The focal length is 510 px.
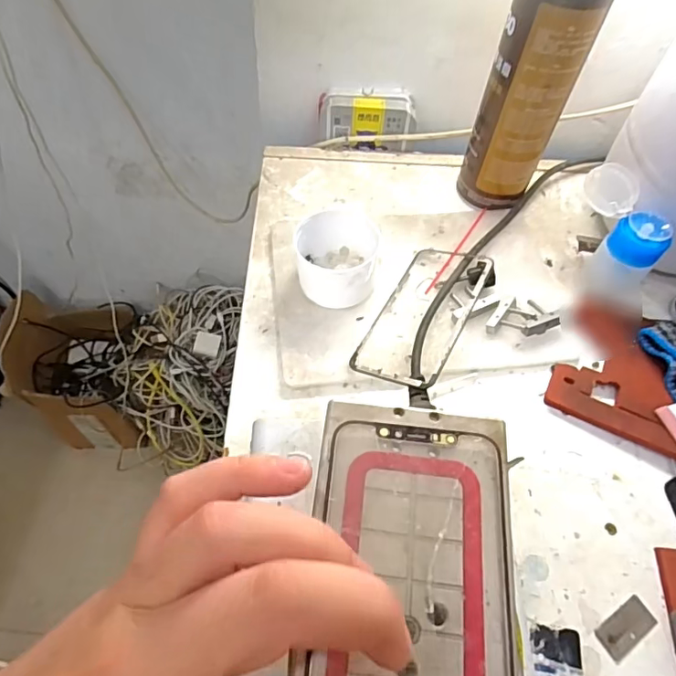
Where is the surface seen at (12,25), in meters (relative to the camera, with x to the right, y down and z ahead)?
(-0.376, -0.361, 0.590)

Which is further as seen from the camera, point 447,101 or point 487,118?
point 447,101

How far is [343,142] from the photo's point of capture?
0.519m

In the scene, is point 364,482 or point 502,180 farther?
point 502,180

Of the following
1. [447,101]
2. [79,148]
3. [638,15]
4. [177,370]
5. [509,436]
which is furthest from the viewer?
[177,370]

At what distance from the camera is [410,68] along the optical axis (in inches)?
19.09

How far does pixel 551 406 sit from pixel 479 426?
0.203 meters

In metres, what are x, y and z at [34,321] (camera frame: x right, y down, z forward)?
(-0.617, -0.034, 1.039)

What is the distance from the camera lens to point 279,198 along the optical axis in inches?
19.13

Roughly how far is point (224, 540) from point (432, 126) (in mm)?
480

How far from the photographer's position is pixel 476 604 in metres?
0.178

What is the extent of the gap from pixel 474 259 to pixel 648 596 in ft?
0.871

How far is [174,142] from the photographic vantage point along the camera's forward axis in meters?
0.730

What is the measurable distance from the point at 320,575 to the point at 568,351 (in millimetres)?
345

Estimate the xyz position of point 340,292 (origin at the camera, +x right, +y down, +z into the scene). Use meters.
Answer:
(0.002, -0.035, 0.400)

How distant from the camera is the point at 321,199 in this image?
49.0 centimetres

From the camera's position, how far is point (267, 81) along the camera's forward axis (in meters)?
0.500

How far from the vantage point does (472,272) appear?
430 mm

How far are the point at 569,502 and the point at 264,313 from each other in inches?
10.40

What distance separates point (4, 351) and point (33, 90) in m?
0.448

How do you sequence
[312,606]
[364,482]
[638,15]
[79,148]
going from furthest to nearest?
[79,148] → [638,15] → [364,482] → [312,606]

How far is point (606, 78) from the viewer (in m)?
0.465

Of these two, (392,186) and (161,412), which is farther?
(161,412)
